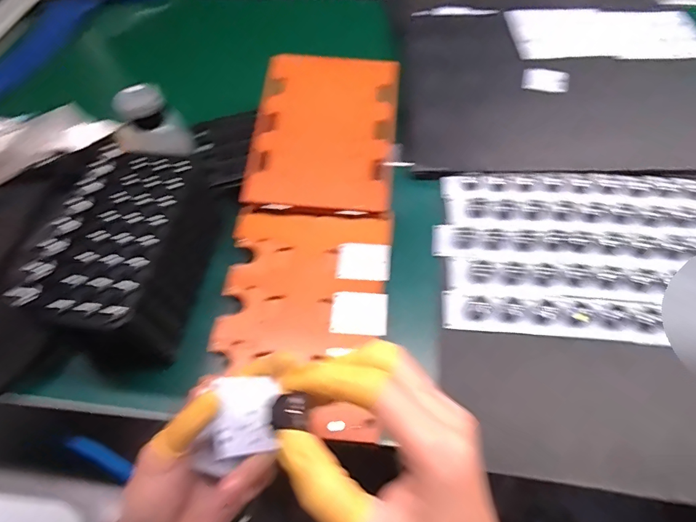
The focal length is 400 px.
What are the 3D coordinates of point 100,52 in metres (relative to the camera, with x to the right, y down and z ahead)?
(-0.486, -0.409, 0.785)

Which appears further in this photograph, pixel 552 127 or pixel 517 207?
pixel 552 127

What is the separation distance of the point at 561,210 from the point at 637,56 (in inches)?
13.91

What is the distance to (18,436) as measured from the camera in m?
0.547

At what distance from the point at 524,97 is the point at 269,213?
0.411 metres

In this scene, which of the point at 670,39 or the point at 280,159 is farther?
the point at 670,39

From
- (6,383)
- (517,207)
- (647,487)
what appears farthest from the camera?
(517,207)

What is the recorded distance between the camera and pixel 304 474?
6.82 inches

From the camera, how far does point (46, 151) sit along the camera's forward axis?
0.533 meters

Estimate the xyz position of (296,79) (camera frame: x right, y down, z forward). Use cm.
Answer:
(-6.7, -23.4, 51.5)

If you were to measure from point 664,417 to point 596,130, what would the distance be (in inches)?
14.79

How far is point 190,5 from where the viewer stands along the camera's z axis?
823 millimetres

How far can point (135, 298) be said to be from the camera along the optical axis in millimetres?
334

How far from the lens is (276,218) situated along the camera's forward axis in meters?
0.457

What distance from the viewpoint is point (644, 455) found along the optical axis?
0.359 metres

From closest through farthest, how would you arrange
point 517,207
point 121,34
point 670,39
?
1. point 517,207
2. point 670,39
3. point 121,34

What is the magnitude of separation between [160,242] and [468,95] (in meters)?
0.460

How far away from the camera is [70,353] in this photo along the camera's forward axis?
1.309ft

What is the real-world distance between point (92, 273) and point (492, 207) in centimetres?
42.3

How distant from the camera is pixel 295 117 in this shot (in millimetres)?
494

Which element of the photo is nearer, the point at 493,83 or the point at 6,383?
the point at 6,383

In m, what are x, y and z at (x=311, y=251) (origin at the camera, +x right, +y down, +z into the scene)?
(-0.041, -0.011, 0.444)

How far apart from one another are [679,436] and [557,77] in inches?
19.30
